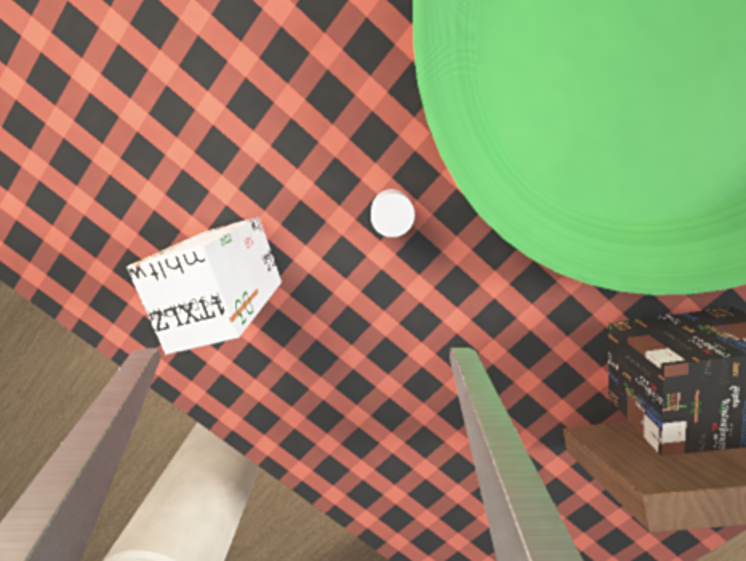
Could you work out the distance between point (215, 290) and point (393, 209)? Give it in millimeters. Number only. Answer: 97
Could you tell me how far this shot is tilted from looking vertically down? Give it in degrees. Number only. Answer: 18
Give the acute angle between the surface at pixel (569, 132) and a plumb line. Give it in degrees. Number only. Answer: 90
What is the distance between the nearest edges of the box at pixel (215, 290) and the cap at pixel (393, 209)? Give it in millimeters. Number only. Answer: 66
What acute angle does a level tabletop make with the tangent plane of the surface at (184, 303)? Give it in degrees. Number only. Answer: 0
